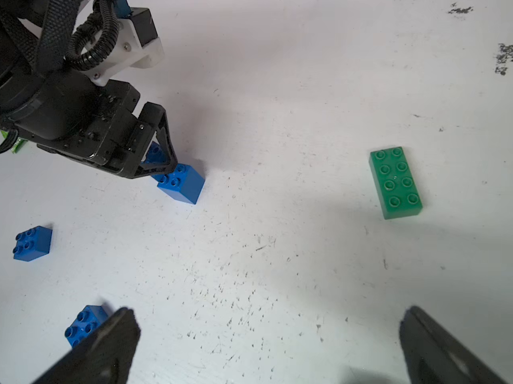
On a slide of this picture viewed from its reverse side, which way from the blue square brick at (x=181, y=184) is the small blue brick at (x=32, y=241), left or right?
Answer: right
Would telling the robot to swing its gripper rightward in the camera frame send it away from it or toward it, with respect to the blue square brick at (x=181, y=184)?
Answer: away from it
